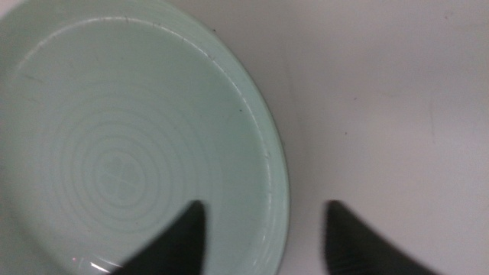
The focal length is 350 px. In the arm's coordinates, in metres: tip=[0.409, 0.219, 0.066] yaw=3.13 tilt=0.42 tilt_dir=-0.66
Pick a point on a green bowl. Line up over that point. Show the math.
Green bowl: pixel (114, 153)
Where the gripper would land: (293, 192)
Offset right in the image: about -0.095 m
Offset up in the image: about 0.016 m
Image right, in the arm's axes = (cos(yaw), sin(yaw)) = (cos(3.13), sin(3.13)) = (-1.000, 0.012)
Image up, in the arm's axes = (-sin(yaw), cos(yaw)) = (-0.012, -1.000)
Move = offset right * image right + offset up * image up = -0.095 * (-1.000, 0.012) + 0.016 * (-0.012, -1.000) = (0.095, -0.017) m
New position = tip + move = (0.409, 0.219) + (0.095, -0.017) = (0.504, 0.202) m
Length of the move = sqrt(0.095^2 + (-0.017)^2) = 0.097 m
Lined up to begin with (within 0.02 m)? 0.097 >= 0.02, so no
